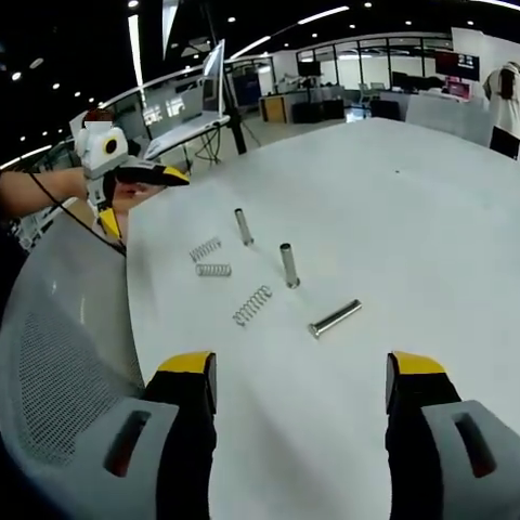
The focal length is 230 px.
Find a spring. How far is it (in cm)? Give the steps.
Position in the image: (246, 313)
Opposite edges: (236, 323), (269, 288)
Span in the image = sqrt((269 - 236)**2 + (323 - 288)**2) = 48 px
True span ~ 5.7 cm
Distance from the camera = focal length * true span / span in the image = 230 * 5.7 / 48 = 27.3 cm
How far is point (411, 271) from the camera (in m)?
0.26
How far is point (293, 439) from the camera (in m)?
0.14
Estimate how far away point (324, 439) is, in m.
0.14
